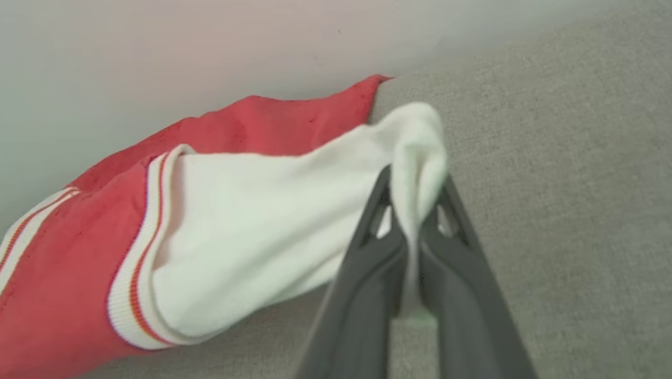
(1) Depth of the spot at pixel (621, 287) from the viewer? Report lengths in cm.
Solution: 16.4 cm
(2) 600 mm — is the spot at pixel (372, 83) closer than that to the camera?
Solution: yes
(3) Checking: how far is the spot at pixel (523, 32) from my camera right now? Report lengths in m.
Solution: 0.423 m
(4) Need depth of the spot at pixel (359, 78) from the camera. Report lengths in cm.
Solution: 48.7 cm
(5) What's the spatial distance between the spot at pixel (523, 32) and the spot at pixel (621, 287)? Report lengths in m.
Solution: 0.331 m
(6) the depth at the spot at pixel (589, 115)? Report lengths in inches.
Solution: 8.4 in
